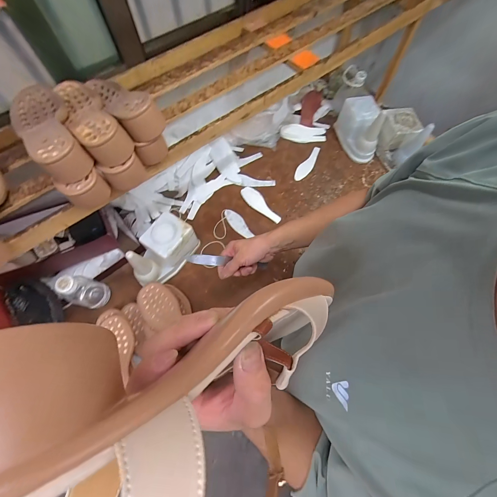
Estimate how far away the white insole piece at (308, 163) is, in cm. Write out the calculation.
Opposite edges: (320, 148), (293, 179)
Physical size ≈ 14.2 cm
Apparent size = √((320 - 293)² + (179 - 148)²) = 41 px
Focal length ≈ 250 px
Distance = focal length × physical size / apparent size = 250 × 14.2 / 41 = 86.6 cm
